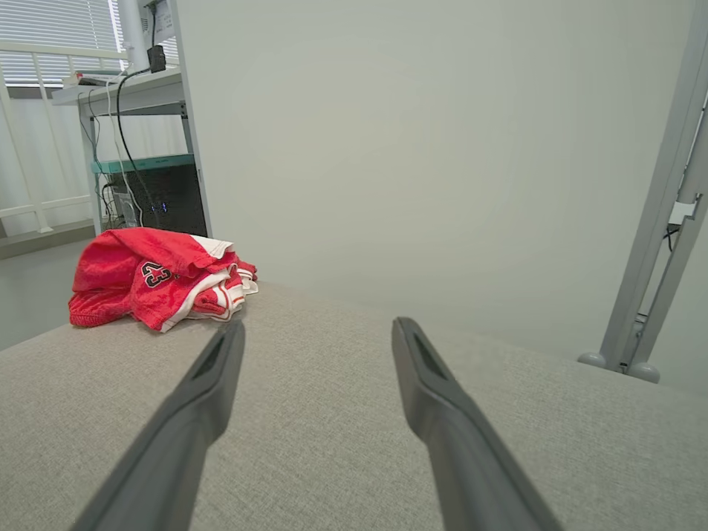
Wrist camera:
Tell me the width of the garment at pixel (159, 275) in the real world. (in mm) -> 129 millimetres
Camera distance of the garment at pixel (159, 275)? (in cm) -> 45 centimetres
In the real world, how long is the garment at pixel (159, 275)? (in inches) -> 9 inches
